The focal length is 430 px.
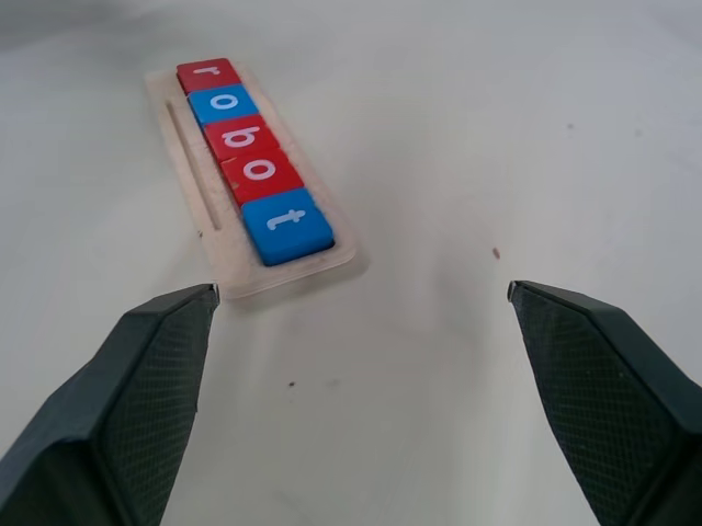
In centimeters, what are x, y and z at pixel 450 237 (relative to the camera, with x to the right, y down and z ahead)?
(4.6, -1.1, 18.8)

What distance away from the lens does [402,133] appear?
0.749 ft

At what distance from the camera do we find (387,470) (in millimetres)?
132

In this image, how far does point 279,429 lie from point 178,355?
0.071m

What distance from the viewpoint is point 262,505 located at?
12.3cm

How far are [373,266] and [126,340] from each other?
0.118 metres

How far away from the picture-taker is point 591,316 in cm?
7.3

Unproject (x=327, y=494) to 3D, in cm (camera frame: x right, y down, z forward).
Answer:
(-0.5, 6.9, 12.7)

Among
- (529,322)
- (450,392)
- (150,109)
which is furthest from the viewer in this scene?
(150,109)

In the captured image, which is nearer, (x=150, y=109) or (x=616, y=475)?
(x=616, y=475)

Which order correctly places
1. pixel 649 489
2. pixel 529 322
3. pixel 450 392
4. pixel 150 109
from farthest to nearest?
pixel 150 109, pixel 450 392, pixel 529 322, pixel 649 489

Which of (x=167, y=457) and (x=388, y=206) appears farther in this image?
(x=388, y=206)

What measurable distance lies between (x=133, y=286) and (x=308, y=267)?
68 millimetres

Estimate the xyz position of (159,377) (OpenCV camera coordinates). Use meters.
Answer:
(-0.030, 0.018, 0.069)

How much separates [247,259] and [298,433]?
0.231 feet

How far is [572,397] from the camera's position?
0.255ft

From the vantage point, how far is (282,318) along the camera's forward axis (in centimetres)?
16.2

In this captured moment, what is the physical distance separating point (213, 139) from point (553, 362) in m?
0.180

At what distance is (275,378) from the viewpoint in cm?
14.8

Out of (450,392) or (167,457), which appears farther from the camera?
(450,392)

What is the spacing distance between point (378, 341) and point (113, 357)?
0.105 m

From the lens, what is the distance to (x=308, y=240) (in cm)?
17.2

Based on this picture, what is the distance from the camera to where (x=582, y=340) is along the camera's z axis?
74mm
